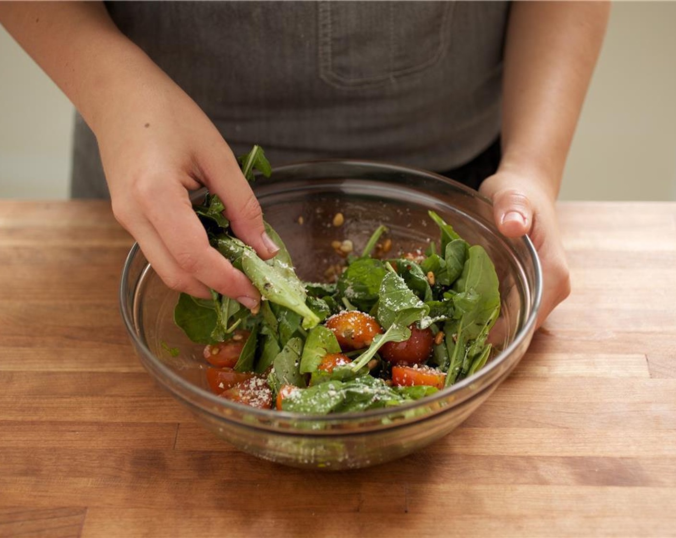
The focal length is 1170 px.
Query: Is the red cherry tomato at [354, 329]'s width bigger than 1.3 centimetres?
A: No B: Yes
Result: B
Query: Please tell me how long the red cherry tomato at [354, 329] is.
A: 3.4 centimetres B: 7.0 centimetres
Result: A
Query: Along the viewing direction, how far away is the red cherry tomato at [354, 329]?
A: 69.8 centimetres B: 107.1 centimetres C: 252.2 centimetres D: 164.3 centimetres
Result: A
